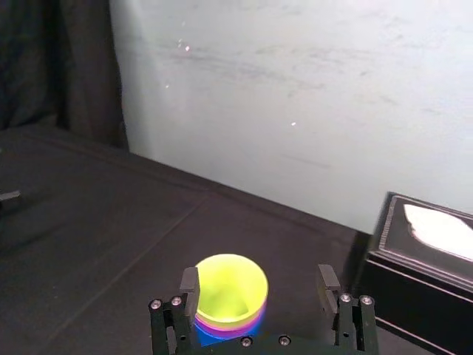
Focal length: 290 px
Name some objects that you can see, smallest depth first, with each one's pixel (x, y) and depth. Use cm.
1. black box: [417, 268], 26.3 cm
2. black curtain: [58, 65], 74.3 cm

